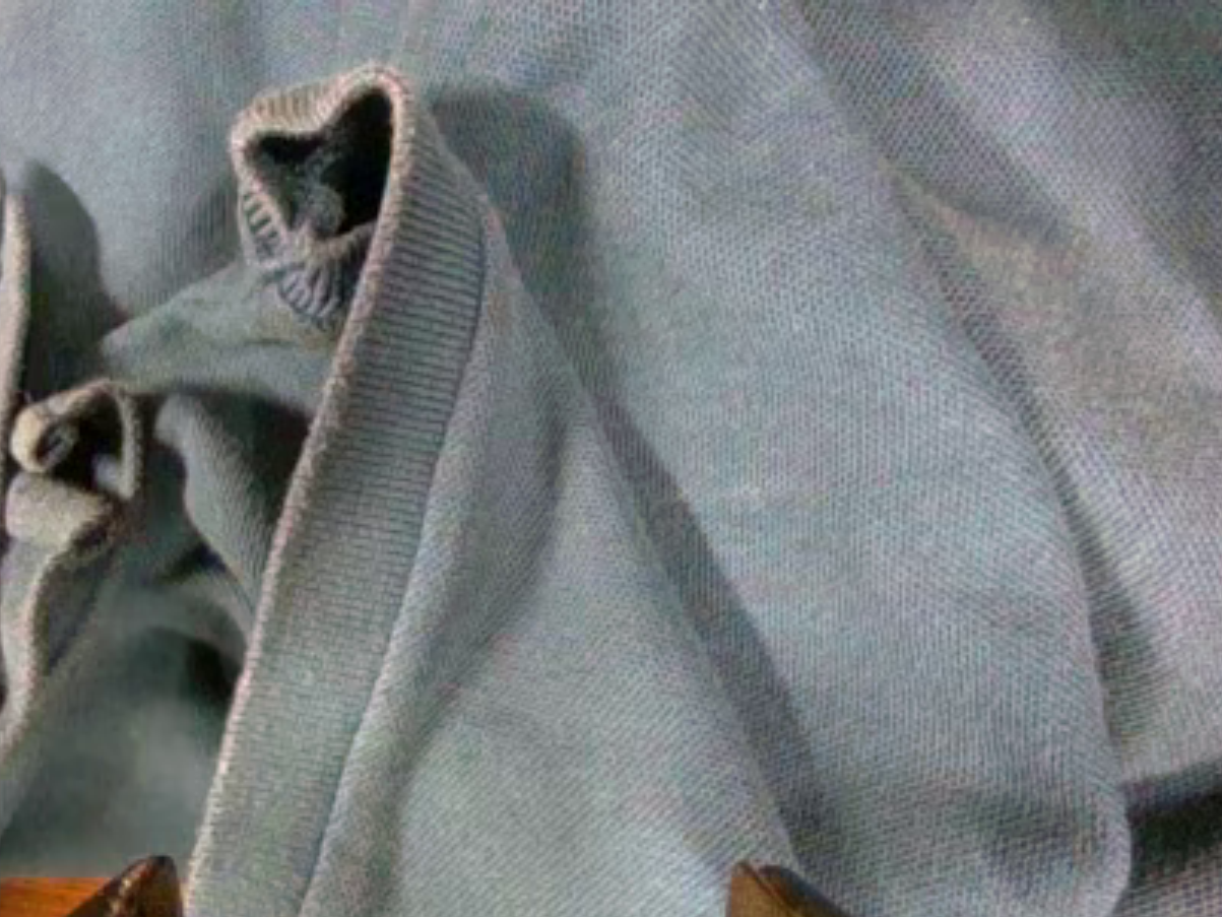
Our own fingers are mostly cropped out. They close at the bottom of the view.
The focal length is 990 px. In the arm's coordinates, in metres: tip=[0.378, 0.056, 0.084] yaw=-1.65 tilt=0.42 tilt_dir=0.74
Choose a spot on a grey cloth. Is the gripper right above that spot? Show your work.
Grey cloth: pixel (537, 485)
Going straight down, the gripper lands at: (604, 719)
Error right in the picture ≈ -0.012 m
Error up in the picture ≈ 0.035 m
Picture right, in the arm's axes = (cos(yaw), sin(yaw)) = (cos(-1.65), sin(-1.65)) = (-0.079, -0.997)
Picture up, in the arm's axes = (-sin(yaw), cos(yaw)) = (0.997, -0.079)
Move = error right * picture right + error up * picture up = -0.012 * (-0.079, -0.997) + 0.035 * (0.997, -0.079) = (0.036, 0.009) m
Goal = tip + move = (0.378, 0.056) + (0.036, 0.009) = (0.414, 0.065) m
Distance to move = sqrt(0.036^2 + 0.009^2) = 0.037 m
Lined up (within 0.02 m)? 0.037 >= 0.02, so no
